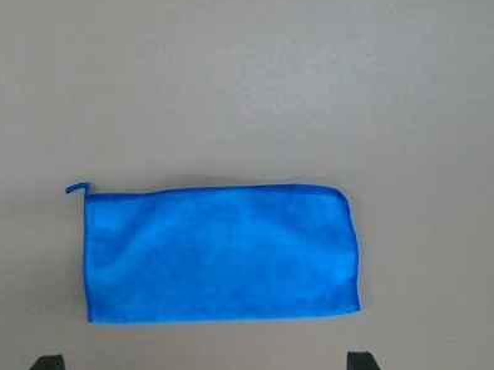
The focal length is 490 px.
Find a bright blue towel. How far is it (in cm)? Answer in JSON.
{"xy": [220, 252], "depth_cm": 53.1}
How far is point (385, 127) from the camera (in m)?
0.516
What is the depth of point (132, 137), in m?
0.517
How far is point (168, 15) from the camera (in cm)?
50.0
